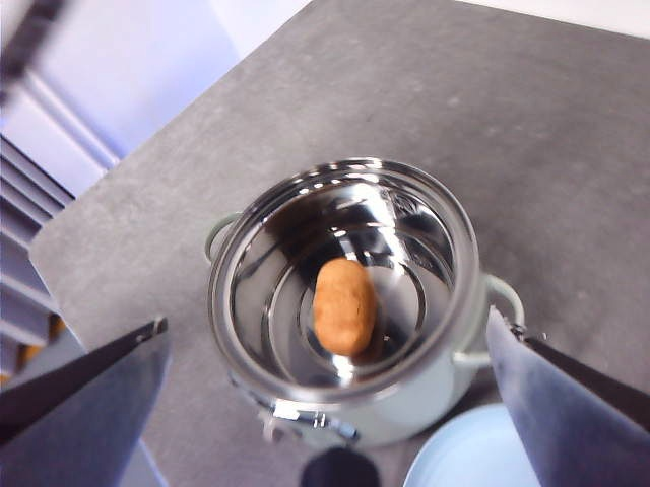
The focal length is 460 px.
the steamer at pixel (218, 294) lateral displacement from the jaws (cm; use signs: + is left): 10
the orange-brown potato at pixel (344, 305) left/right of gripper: right
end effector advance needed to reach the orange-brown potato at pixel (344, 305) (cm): 24
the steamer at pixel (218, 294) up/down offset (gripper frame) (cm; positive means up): -12
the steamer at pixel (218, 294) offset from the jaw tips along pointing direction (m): 0.25
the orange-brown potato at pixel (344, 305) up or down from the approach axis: down
